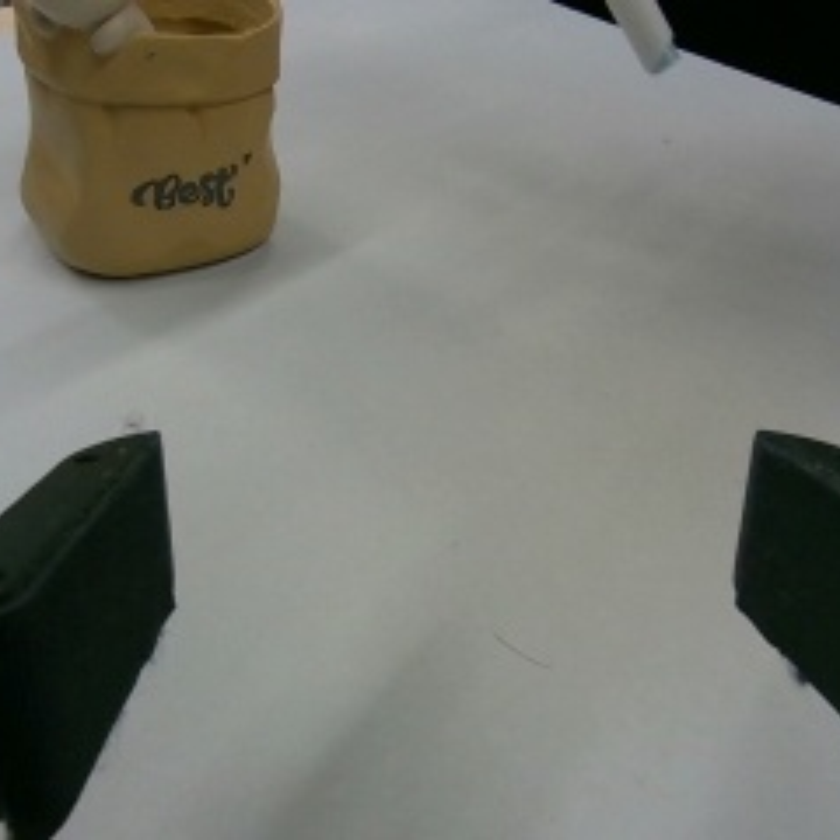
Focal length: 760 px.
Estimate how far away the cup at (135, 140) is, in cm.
22.9
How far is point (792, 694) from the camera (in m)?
0.174
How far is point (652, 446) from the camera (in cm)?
22.9
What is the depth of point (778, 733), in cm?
16.6
